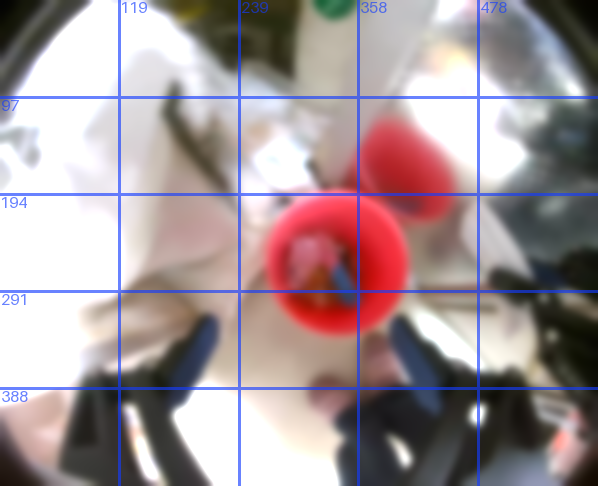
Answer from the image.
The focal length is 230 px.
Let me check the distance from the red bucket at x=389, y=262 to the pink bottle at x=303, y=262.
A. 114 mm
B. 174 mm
B
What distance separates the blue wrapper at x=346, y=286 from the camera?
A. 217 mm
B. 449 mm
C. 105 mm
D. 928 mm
B
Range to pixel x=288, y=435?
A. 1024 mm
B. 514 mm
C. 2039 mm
B
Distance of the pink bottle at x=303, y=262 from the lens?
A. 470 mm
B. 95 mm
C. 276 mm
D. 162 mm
A
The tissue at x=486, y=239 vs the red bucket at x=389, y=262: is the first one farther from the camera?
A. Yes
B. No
B
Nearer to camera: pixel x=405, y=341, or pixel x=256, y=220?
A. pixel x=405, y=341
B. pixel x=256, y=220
A
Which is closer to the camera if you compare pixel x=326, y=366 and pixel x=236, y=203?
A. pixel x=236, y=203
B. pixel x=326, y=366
A
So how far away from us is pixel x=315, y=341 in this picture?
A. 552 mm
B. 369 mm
A
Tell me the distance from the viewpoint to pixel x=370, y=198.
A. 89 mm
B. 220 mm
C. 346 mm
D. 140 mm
C
